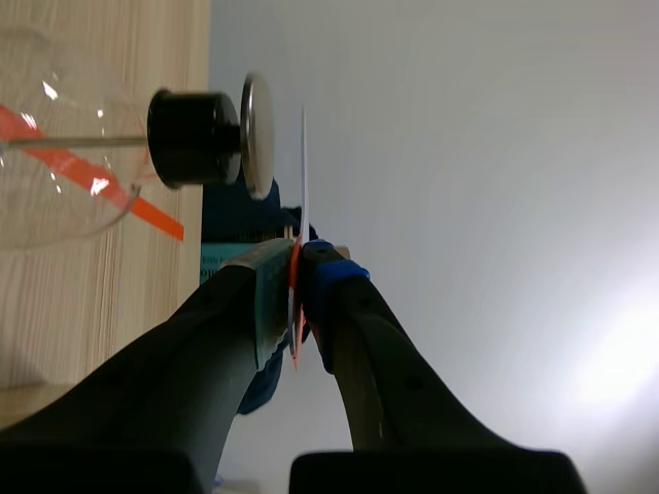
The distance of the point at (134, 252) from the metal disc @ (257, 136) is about eleven inches.
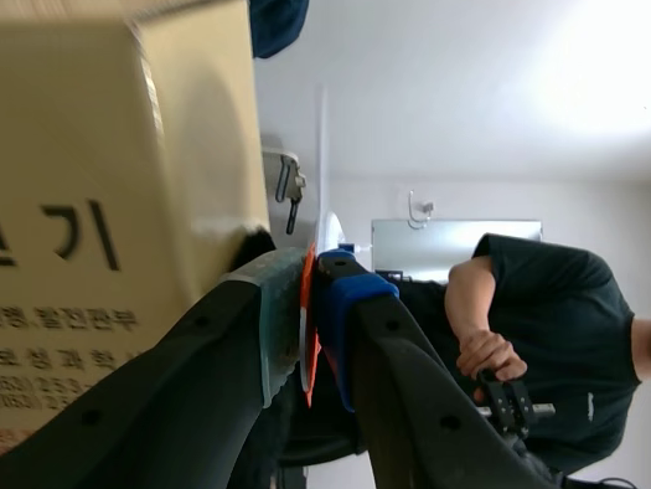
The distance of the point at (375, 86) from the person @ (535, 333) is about forty-seven inches.
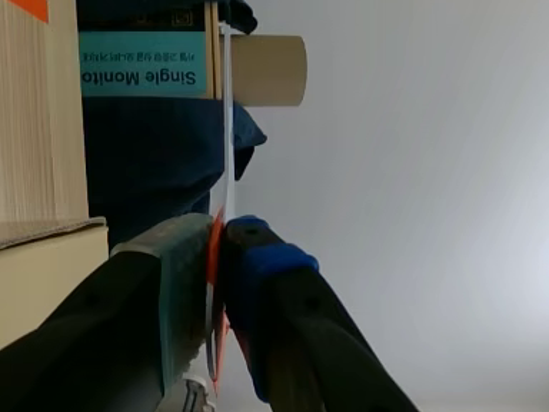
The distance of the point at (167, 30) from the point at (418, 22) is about twenty-five inches.
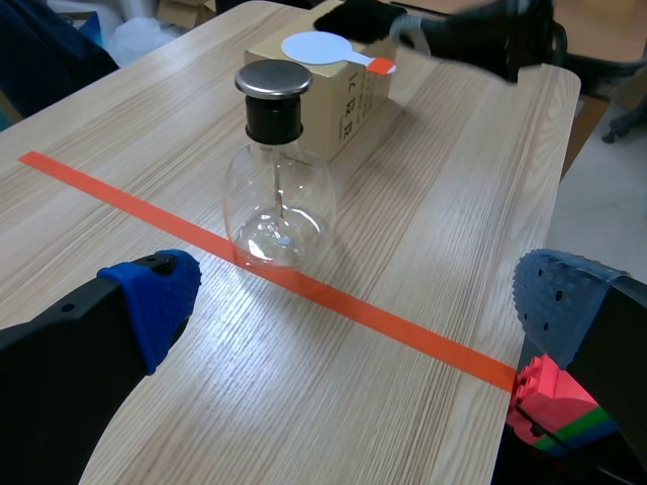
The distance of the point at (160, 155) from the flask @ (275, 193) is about eight inches.
